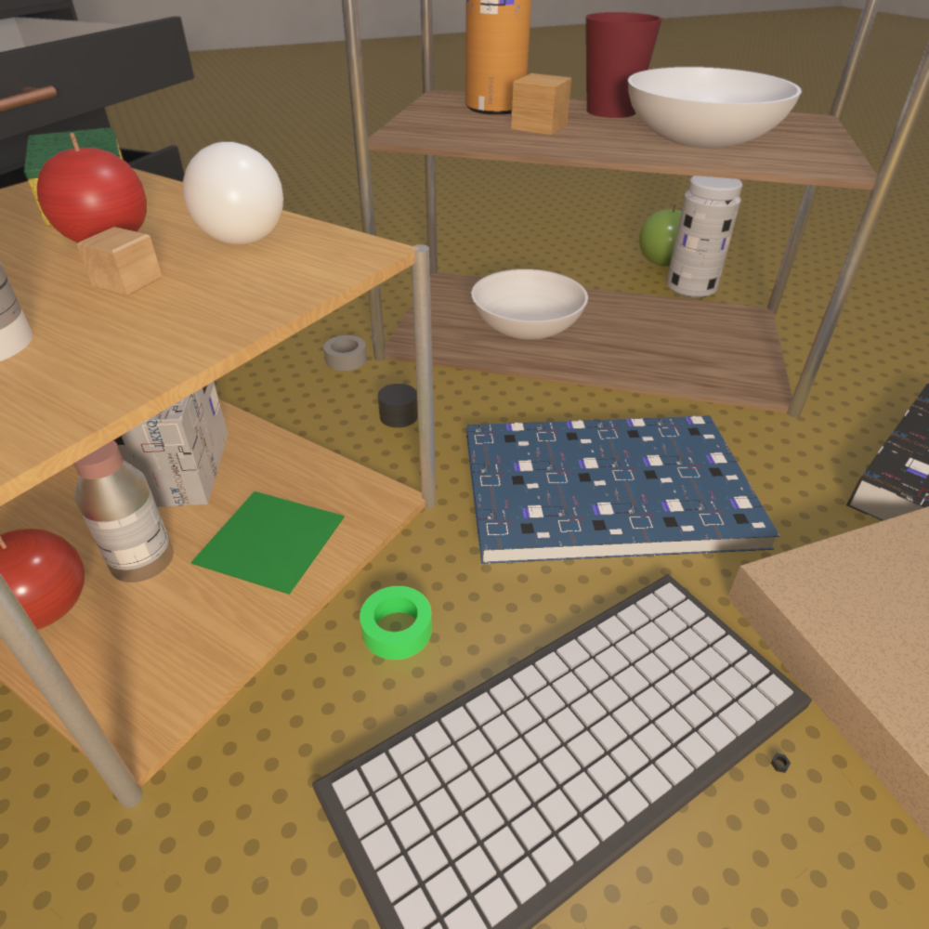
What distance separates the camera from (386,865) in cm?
37.3

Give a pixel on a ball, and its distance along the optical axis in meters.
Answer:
(232, 193), 0.421 meters

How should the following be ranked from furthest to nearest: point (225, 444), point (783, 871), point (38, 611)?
point (225, 444)
point (38, 611)
point (783, 871)

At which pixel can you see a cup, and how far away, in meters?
(616, 58), 0.686 meters

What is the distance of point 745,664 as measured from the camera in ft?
1.536

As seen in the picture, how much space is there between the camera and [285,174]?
4.311ft

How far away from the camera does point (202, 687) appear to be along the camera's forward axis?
0.462 meters

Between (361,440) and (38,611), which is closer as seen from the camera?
(38,611)

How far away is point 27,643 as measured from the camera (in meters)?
0.306

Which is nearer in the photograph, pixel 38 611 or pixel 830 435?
pixel 38 611

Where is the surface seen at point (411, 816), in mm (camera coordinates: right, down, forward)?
(-31, 201, 390)

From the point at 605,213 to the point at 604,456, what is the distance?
2.243ft

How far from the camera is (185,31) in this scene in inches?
88.54

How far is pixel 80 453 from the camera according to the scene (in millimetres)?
302

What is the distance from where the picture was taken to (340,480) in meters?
0.624

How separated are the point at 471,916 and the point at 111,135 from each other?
1.924 ft

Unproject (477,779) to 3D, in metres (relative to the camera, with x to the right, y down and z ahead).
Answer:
(0.008, 0.189, 0.409)

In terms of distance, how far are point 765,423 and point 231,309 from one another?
21.64 inches

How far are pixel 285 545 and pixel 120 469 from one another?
0.453ft
